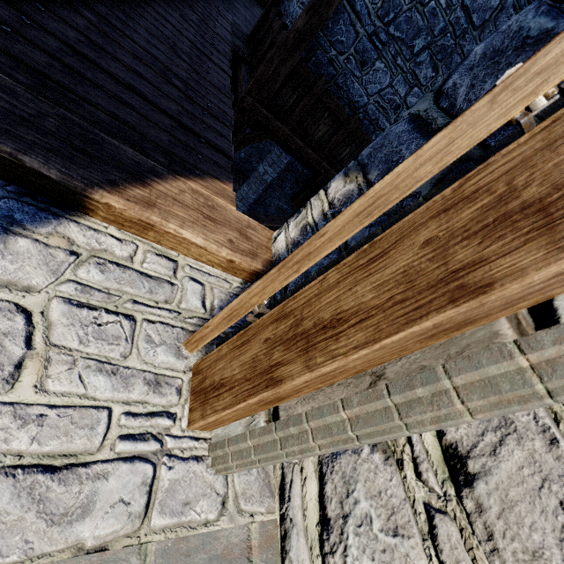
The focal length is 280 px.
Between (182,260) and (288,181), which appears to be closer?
(182,260)

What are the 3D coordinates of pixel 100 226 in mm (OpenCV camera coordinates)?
(-1125, -348, 1752)

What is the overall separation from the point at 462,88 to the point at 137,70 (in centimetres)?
269

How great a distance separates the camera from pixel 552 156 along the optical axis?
65 cm

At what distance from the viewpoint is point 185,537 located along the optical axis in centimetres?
125

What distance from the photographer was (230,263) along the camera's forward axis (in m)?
2.20

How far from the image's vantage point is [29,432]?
3.59 ft

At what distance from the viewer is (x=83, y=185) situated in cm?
158

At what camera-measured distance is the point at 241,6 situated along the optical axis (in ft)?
30.5

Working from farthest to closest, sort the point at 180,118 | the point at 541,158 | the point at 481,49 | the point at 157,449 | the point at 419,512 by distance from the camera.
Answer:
the point at 180,118, the point at 481,49, the point at 157,449, the point at 419,512, the point at 541,158

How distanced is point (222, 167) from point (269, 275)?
1916 millimetres

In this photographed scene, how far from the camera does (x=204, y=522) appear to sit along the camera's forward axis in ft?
4.36

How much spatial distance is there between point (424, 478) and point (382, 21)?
20.6ft

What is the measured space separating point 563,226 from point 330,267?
804mm

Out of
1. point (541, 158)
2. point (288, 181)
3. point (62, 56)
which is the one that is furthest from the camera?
point (288, 181)

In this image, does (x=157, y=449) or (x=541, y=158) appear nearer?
(x=541, y=158)

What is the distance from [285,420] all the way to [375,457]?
470 millimetres

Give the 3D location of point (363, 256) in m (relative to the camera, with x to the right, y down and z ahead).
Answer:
(0.28, -0.09, 0.98)

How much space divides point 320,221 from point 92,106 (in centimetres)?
182

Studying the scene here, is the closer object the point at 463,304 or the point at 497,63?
the point at 463,304

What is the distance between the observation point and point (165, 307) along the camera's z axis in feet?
5.79

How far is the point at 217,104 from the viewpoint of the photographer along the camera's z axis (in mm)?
3420

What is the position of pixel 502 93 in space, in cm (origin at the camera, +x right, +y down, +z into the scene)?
(57, -48, 73)
